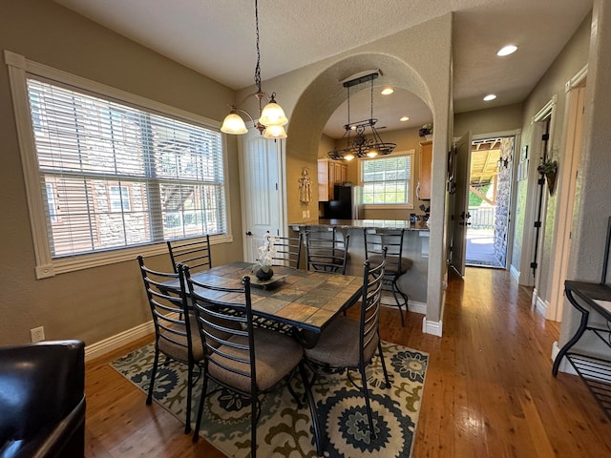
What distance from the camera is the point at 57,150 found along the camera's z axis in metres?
2.02

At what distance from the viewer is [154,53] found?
2.60m

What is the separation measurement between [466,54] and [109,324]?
4629 millimetres

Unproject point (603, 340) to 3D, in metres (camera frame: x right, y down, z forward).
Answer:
(1.94, 0.72, 1.65)

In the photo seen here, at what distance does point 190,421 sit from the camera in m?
1.54

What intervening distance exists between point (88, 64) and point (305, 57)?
2.02m

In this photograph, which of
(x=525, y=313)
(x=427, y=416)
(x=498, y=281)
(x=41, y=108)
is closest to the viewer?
(x=427, y=416)

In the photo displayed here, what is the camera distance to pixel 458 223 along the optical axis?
4.12 m

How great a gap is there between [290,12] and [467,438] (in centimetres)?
323

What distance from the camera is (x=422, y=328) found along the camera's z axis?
2619 mm

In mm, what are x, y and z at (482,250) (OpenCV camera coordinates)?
(4688, 569, 6703)

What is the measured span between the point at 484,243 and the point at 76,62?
9365 millimetres

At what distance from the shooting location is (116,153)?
2359 mm

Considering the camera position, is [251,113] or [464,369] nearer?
[464,369]

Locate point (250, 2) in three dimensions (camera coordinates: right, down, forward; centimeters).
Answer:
(-43, -179, 199)

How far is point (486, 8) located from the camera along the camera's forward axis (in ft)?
6.91

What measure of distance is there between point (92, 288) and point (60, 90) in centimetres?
165

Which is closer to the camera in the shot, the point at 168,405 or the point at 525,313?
the point at 168,405

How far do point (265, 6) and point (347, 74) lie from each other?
1.23 m

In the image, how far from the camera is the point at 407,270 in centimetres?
290

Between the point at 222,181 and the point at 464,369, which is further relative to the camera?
the point at 222,181

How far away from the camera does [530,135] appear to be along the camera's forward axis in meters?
3.71

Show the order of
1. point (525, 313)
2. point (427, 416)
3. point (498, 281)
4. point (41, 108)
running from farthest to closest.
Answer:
point (498, 281) → point (525, 313) → point (41, 108) → point (427, 416)
